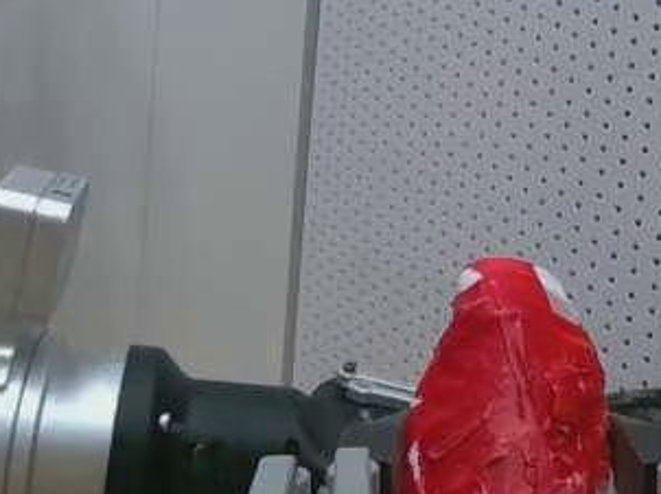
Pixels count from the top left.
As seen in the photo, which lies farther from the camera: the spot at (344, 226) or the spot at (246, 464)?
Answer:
The spot at (344, 226)
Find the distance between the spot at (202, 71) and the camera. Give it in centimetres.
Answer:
113 cm
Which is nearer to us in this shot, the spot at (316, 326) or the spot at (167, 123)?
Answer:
The spot at (316, 326)
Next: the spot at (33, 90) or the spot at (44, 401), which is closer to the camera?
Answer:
The spot at (44, 401)
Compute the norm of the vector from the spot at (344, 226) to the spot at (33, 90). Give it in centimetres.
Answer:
89 cm
